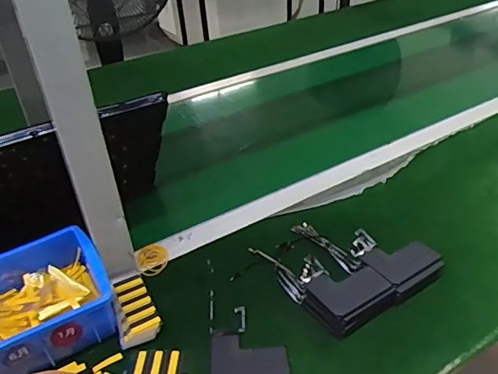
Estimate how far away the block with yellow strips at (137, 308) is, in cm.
50.8
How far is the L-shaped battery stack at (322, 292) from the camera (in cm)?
52.9
